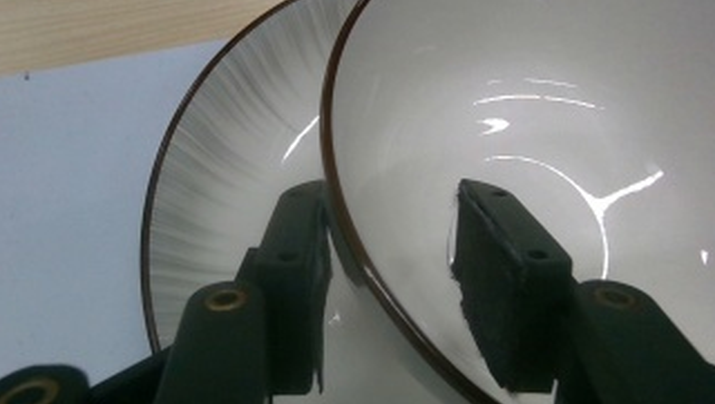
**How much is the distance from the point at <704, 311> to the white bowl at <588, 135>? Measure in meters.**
0.051

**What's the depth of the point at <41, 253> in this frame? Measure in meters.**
0.137

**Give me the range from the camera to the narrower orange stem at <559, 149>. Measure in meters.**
can't see any narrower orange stem

